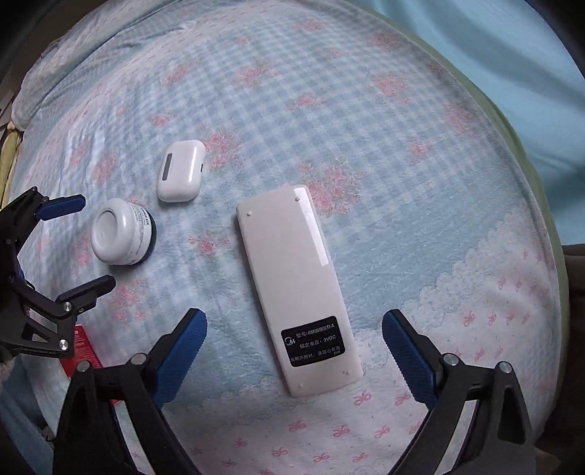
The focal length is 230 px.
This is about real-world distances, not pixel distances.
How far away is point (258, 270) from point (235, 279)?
27 mm

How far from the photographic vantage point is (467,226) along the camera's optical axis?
16.5 centimetres

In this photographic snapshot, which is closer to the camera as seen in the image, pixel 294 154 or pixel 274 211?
pixel 274 211

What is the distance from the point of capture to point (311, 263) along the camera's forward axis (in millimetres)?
150

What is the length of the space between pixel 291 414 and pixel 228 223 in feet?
0.55

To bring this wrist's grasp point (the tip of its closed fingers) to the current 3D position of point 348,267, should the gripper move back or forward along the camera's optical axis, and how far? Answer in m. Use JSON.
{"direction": "forward", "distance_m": 0.036}

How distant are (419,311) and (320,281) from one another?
91 millimetres

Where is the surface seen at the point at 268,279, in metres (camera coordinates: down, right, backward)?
(0.020, -0.016, -0.152)

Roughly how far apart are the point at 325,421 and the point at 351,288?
11.8 cm

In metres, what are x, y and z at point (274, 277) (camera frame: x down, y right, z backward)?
(0.019, -0.013, -0.151)

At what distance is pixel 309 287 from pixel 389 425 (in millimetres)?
155

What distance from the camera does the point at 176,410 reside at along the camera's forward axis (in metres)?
0.15

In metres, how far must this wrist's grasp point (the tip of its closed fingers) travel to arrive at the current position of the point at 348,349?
0.05

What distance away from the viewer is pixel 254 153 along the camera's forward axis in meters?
0.18

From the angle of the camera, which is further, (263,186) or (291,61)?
(291,61)

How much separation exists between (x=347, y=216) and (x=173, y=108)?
0.743 ft

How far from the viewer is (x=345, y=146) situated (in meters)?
0.18

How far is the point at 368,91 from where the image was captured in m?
0.19

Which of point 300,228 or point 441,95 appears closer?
point 300,228

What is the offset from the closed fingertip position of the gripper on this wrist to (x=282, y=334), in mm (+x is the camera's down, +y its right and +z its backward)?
(21, -8, -16)

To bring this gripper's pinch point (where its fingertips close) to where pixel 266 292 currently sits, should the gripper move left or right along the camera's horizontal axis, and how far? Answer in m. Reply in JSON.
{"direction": "left", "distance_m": 0.019}

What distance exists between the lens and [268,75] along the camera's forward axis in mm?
194

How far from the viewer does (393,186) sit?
0.17 m

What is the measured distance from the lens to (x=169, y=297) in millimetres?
168

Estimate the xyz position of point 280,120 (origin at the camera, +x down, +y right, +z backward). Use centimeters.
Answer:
(-12.1, -1.1, -18.4)
